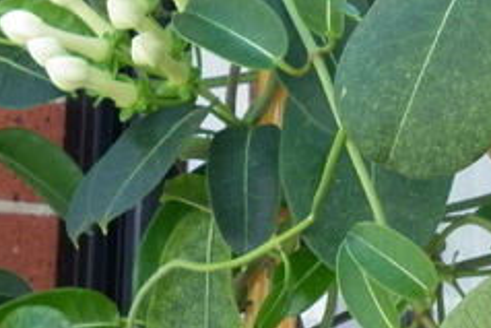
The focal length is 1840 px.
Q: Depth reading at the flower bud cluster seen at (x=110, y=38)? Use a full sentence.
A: The picture puts the flower bud cluster seen at (x=110, y=38) at a depth of 70.9 centimeters.
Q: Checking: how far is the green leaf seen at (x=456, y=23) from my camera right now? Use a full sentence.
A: The green leaf seen at (x=456, y=23) lies at roughly 52.6 centimeters from the camera.
